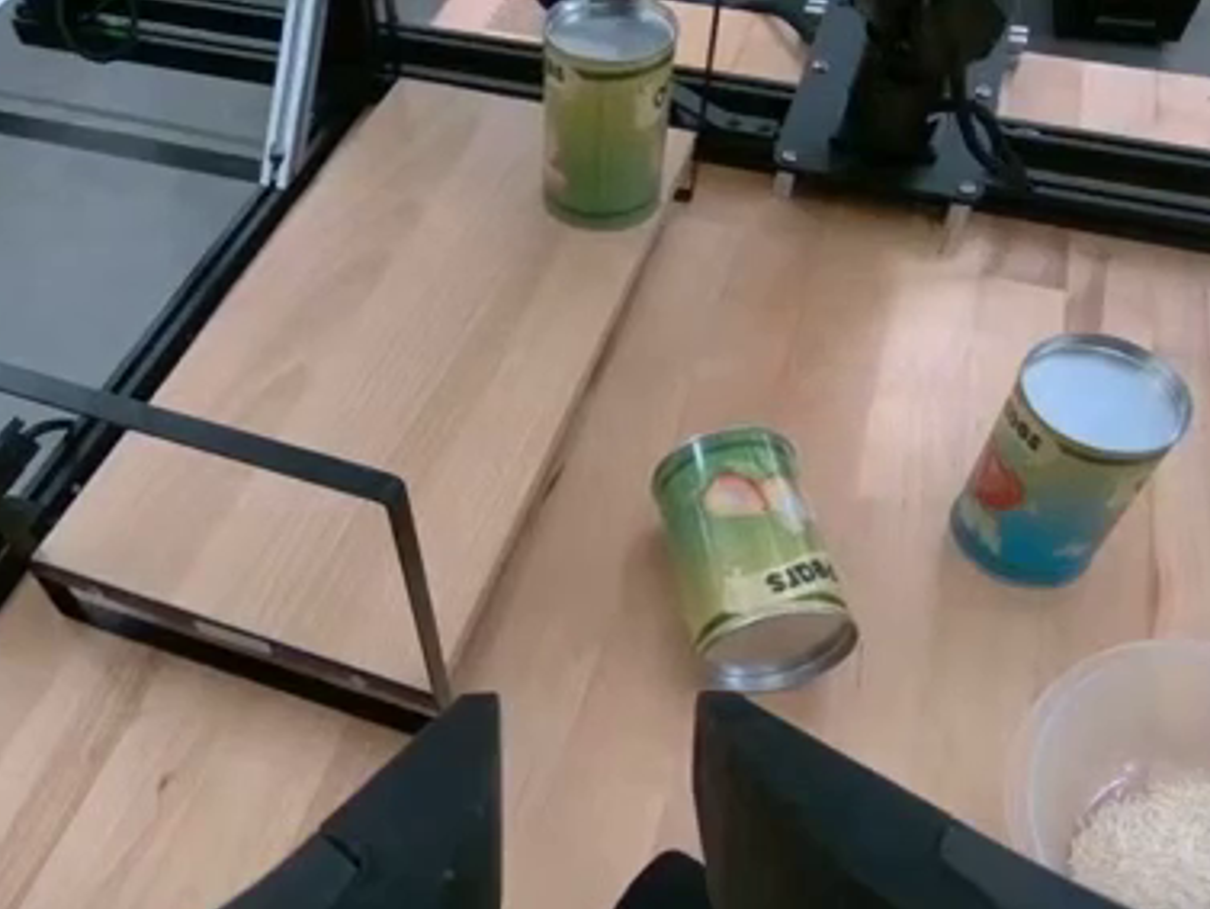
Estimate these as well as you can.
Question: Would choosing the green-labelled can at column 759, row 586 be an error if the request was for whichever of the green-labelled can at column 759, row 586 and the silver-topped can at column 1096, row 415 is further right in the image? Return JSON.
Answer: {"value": "yes"}

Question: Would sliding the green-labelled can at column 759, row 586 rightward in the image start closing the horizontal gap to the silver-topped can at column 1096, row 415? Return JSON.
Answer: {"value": "yes"}

